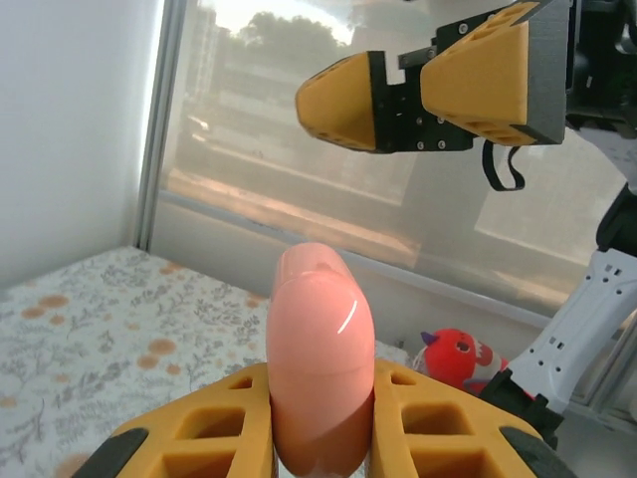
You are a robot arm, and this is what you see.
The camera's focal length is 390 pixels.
<question>Checking: how far is the red toy seen at [453, 353] from my camera right now?</question>
<answer>25.6 inches.</answer>
<question>Give me the range from the camera to the spot at pixel [426, 303].</question>
<answer>33.6 inches.</answer>
<question>what is distance between the spot at pixel [426, 303] and the red toy seen at [453, 353]</question>
<answer>8.3 inches.</answer>
<question>Give an estimate of the distance between the spot at pixel [486, 267] and the spot at pixel [42, 421].</question>
<answer>30.5 inches.</answer>
<question>How far from the camera would you say the spot at pixel [223, 302] is?</question>
<answer>30.1 inches.</answer>
